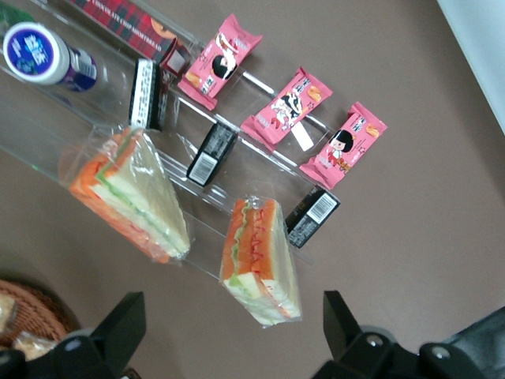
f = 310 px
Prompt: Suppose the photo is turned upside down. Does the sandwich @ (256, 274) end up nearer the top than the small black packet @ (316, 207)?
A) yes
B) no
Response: A) yes

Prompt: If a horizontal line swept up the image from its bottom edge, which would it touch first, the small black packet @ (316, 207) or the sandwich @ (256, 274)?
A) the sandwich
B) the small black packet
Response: A) the sandwich

